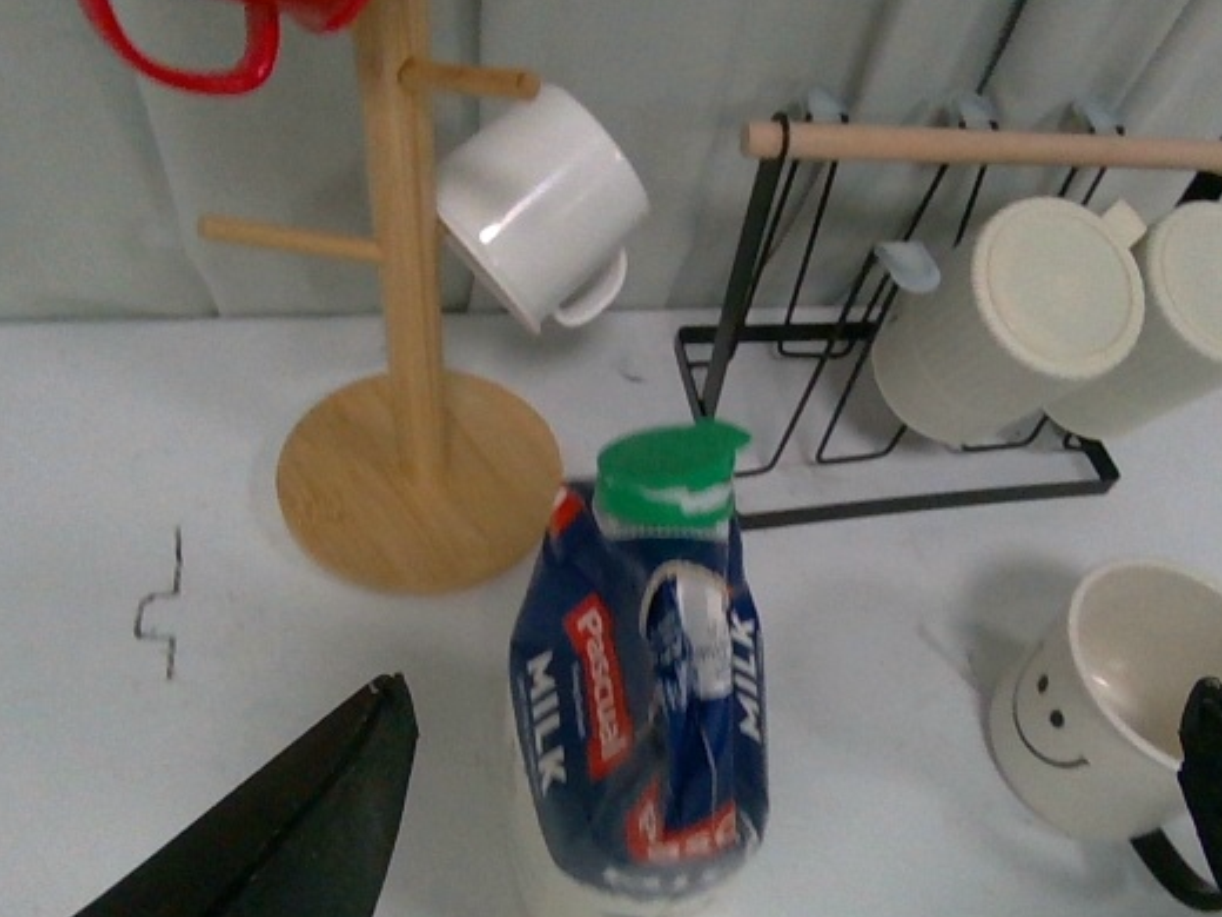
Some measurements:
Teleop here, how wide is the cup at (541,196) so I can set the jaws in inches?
Edge to edge, the cup at (541,196) spans 2.8 inches.

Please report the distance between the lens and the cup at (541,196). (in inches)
The range from the camera to the cup at (541,196) is 13.2 inches.

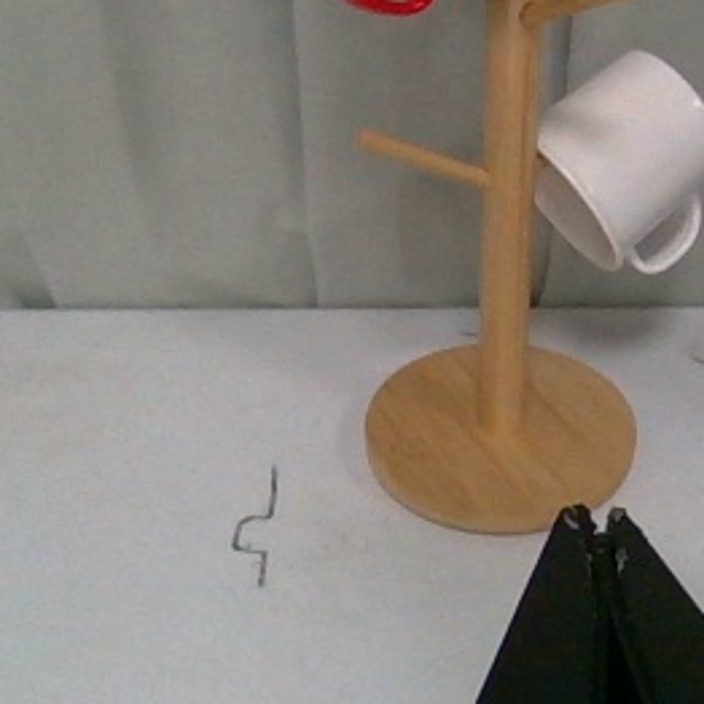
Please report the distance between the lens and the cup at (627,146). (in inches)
The range from the camera to the cup at (627,146) is 17.0 inches.

